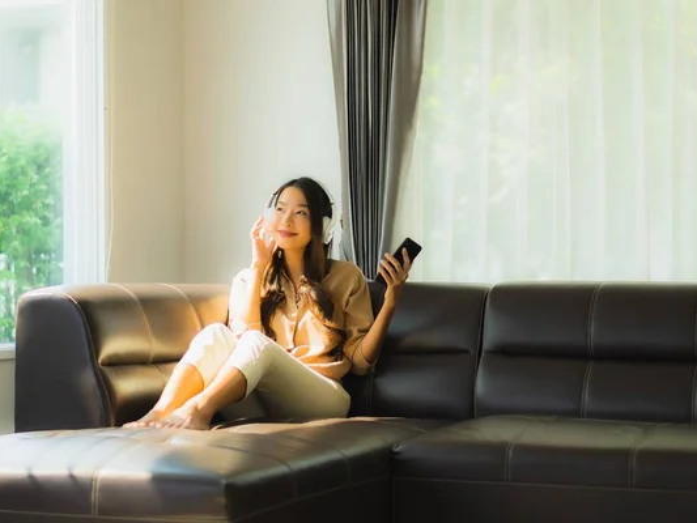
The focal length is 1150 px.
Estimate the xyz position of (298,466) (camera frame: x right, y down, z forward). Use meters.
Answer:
(-0.11, 0.47, 2.64)

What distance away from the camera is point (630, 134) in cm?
415

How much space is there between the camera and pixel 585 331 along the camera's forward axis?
3.59m

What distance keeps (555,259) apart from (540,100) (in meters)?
0.60

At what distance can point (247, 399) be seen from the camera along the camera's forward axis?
3.56m

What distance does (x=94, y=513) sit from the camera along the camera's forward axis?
2457 millimetres

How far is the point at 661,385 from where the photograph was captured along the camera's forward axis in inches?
135

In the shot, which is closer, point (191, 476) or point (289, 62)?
point (191, 476)

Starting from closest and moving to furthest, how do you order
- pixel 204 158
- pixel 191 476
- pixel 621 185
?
pixel 191 476, pixel 621 185, pixel 204 158

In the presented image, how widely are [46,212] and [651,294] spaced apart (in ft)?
7.39

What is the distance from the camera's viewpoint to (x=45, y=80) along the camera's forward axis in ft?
14.3

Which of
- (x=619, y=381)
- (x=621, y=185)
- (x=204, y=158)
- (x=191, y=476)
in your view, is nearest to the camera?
(x=191, y=476)

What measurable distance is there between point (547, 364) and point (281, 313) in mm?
876

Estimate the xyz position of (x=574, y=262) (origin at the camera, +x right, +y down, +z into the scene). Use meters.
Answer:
(0.83, 0.00, 4.23)

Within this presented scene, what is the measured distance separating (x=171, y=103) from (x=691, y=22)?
2167 millimetres

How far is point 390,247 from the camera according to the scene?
4.50 meters

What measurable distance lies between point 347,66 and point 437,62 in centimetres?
36

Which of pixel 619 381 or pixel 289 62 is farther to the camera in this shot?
pixel 289 62

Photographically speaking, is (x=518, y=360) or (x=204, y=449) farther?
(x=518, y=360)

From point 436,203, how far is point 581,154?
0.60 meters

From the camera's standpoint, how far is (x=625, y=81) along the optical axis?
13.6 ft

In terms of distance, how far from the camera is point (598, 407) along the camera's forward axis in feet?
11.4

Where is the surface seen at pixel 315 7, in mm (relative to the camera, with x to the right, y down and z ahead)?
(-137, -1062, 4797)
